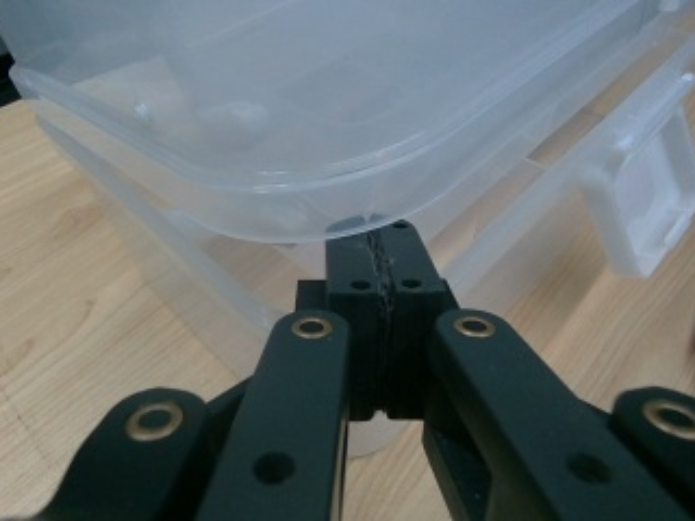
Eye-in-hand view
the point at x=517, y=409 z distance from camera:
5.9 centimetres.
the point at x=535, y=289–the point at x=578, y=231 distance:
5.3 centimetres.
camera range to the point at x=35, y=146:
33.6 centimetres.
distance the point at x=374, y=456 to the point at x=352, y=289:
12.8 centimetres.
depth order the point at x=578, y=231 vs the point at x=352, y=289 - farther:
The point at x=578, y=231.
